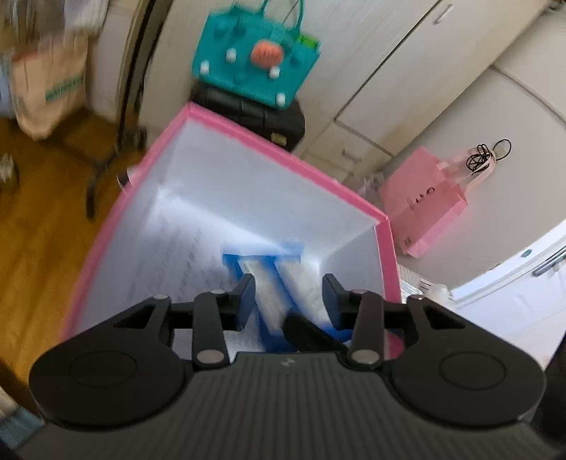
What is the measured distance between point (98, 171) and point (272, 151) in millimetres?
772

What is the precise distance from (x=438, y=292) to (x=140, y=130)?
108.1cm

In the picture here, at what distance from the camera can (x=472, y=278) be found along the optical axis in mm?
591

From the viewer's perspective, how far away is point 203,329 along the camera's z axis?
73mm

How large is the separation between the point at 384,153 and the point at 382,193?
0.24 m

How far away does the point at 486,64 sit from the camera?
0.66m

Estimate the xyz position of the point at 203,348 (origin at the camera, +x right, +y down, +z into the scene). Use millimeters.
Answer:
(-22, 35, 63)

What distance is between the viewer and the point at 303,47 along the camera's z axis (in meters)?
0.56

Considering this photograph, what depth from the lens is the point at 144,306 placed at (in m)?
0.08

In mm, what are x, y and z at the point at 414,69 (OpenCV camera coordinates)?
(458, -529, 747)

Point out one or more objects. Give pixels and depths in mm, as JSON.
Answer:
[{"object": "pink paper bag", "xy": [425, 205], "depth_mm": 763}, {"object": "pink box", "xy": [284, 183], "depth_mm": 220}]

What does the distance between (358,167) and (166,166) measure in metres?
1.06

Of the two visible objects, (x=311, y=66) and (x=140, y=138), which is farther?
(x=140, y=138)

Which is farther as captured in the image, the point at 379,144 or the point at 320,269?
the point at 379,144

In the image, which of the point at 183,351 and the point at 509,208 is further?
the point at 509,208

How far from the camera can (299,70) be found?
0.61 m

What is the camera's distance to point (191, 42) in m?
0.68

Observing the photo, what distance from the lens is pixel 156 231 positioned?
0.22 metres
